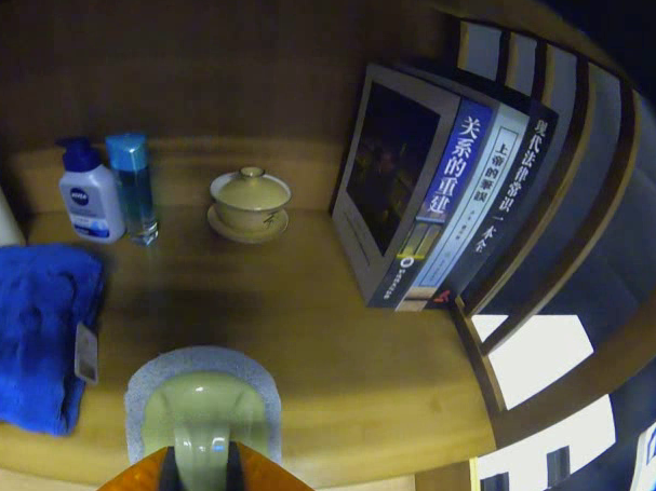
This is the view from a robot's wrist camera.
Check the photo: how much farther is pixel (307,251) than pixel (74,396)? Answer: approximately 22.3 cm
What distance separates pixel (50,403) from pixel (74,396)? Answer: approximately 3.8 cm
how about pixel (280,152), is it farther than 90 cm from the camera Answer: no
Estimate depth: pixel (50,403). Answer: approximately 14.8 cm
which one closer to camera, pixel (41,216) or pixel (10,84)? Answer: pixel (10,84)
Can you tell how far pixel (388,97) is from the camera? Answer: approximately 31.1 cm
how far between pixel (41,216) and pixel (388,97) Answer: approximately 45.2 cm
